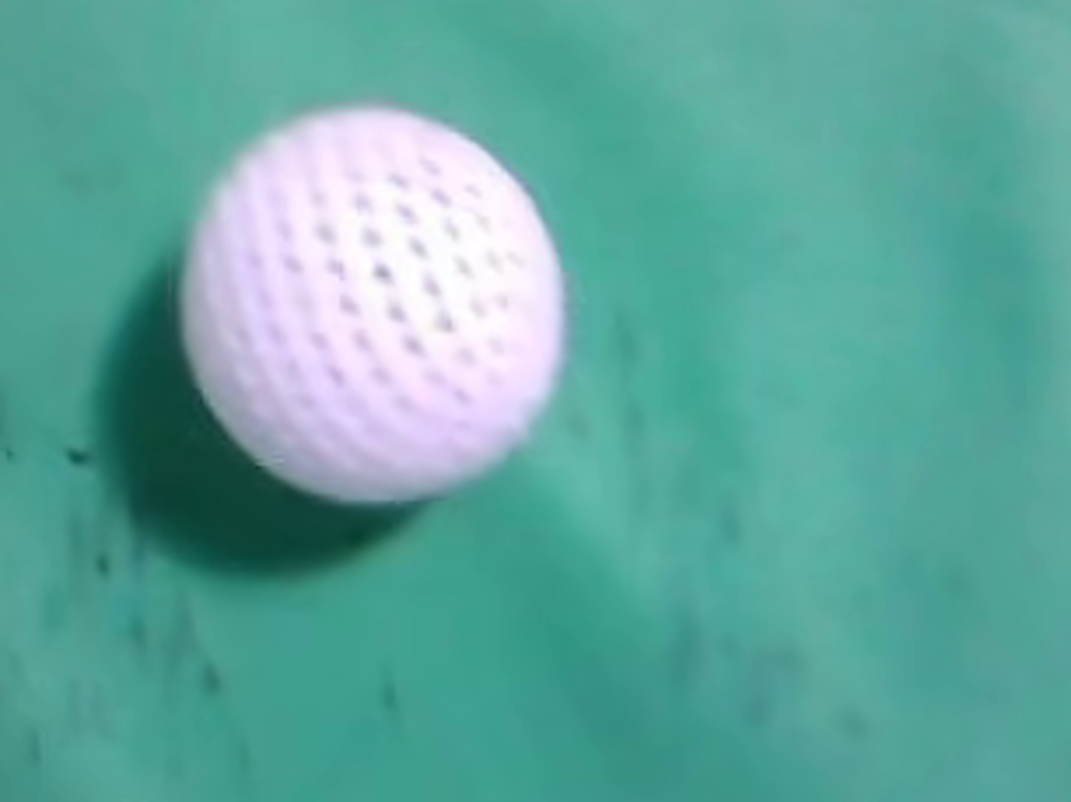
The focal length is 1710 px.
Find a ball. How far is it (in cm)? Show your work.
Pixel: (376, 292)
Opposite edges: (282, 127), (460, 484)
Span in pixels = √((460 - 282)² + (484 - 127)²) = 399 px
Actual span ≈ 4.3 cm
Distance = focal length · actual span / span in pixels = 1710 · 4.3 / 399 = 18.4 cm
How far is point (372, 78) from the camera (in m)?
0.212
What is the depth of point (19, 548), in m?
0.218
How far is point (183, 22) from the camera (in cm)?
21.2
